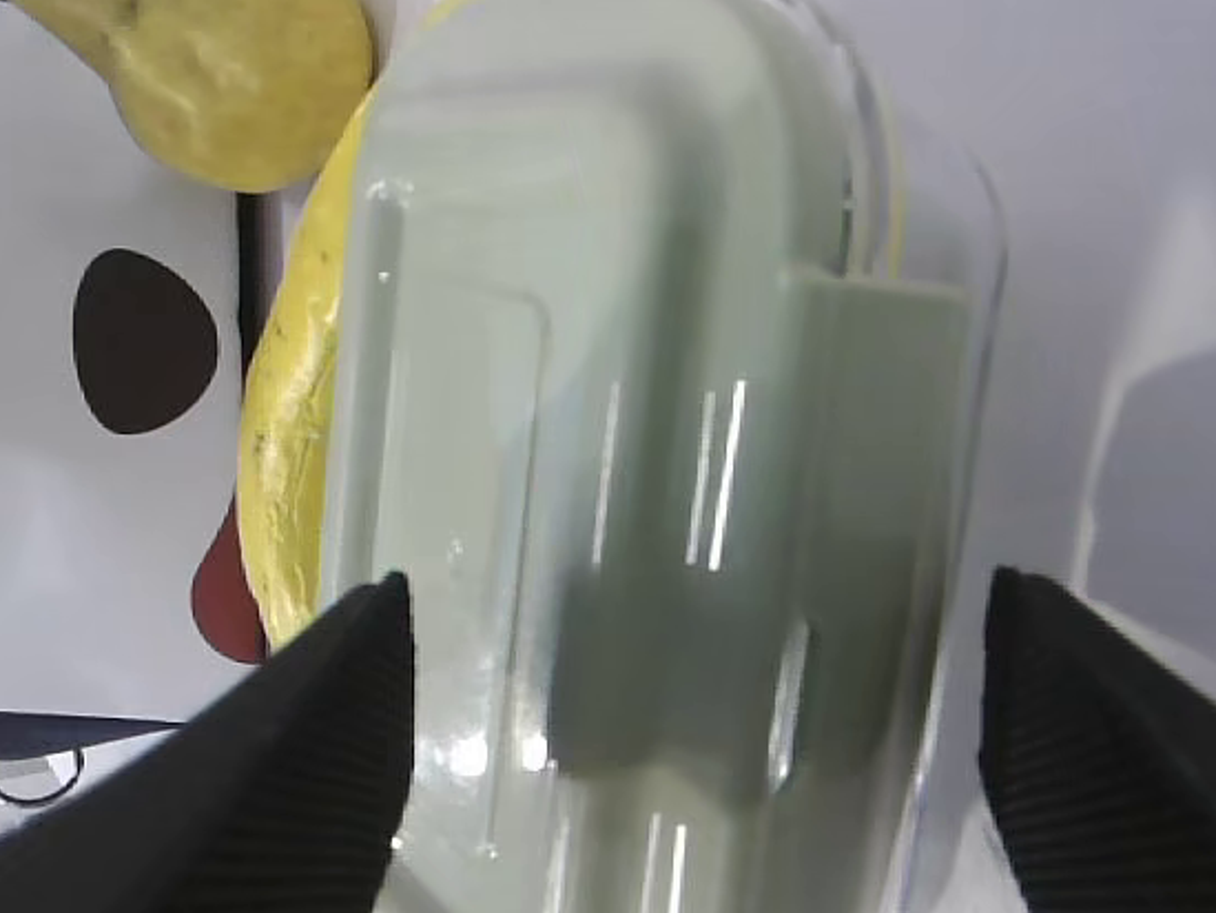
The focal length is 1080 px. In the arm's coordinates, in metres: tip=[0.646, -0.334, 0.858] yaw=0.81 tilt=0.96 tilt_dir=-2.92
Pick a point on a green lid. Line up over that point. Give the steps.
Green lid: pixel (654, 366)
Going straight down, the gripper lands at: (692, 643)
Offset right in the image ≈ 0.013 m (measured in the arm's xy plane; from this camera angle, the point appears left of the landing spot)
Offset up in the image ≈ 0.029 m
Image right, in the arm's axes = (cos(yaw), sin(yaw)) = (cos(0.81), sin(0.81)) = (0.689, 0.724)
Image up, in the arm's axes = (-sin(yaw), cos(yaw)) = (-0.724, 0.689)
Move = offset right × image right + offset up × image up = 0.013 × (0.689, 0.724) + 0.029 × (-0.724, 0.689) = (-0.012, 0.029) m
New position = tip + move = (0.646, -0.334) + (-0.012, 0.029) = (0.634, -0.305) m
Distance to move = √((-0.012)² + 0.029²) = 0.031 m
Lined up before the move (within 0.02 m)? 0.031 ≥ 0.02, so no
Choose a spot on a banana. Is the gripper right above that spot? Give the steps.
Banana: pixel (286, 411)
Going straight down, the gripper lands at: (692, 643)
Offset right in the image ≈ -0.156 m
Offset up in the image ≈ 0.033 m
Image right, in the arm's axes = (cos(yaw), sin(yaw)) = (cos(0.81), sin(0.81)) = (0.689, 0.724)
Image up, in the arm's axes = (-sin(yaw), cos(yaw)) = (-0.724, 0.689)
Move = offset right × image right + offset up × image up = -0.156 × (0.689, 0.724) + 0.033 × (-0.724, 0.689) = (-0.131, -0.090) m
New position = tip + move = (0.646, -0.334) + (-0.131, -0.090) = (0.515, -0.424) m
Distance to move = √((-0.131)² + (-0.090)²) = 0.159 m
Lined up (within 0.02 m)? 0.159 ≥ 0.02, so no
